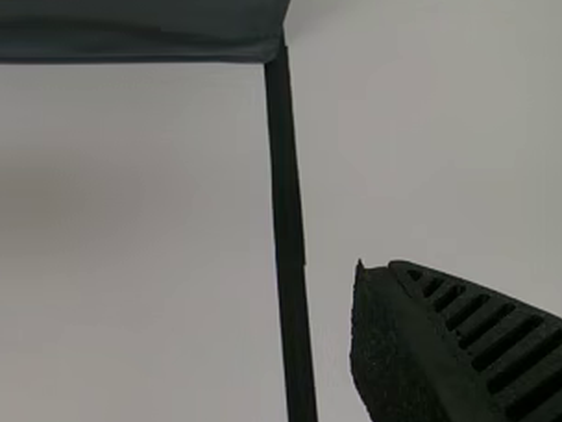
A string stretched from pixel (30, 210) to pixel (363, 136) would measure 23.8 centimetres.
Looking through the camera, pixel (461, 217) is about 51.8 centimetres away.
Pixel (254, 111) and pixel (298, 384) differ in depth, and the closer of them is pixel (298, 384).
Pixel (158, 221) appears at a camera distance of 47.3 centimetres.
